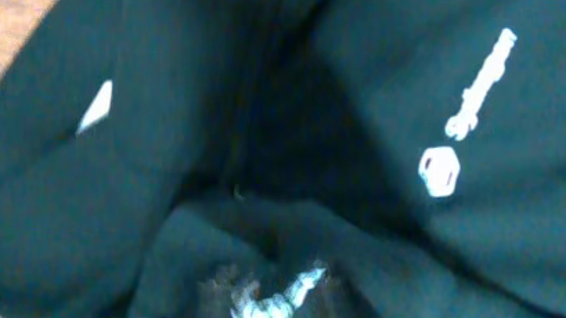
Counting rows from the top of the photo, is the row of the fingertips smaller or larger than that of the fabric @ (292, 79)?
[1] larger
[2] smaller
[1] larger
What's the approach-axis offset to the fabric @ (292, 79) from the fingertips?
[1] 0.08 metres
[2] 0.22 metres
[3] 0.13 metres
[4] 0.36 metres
[3] 0.13 metres
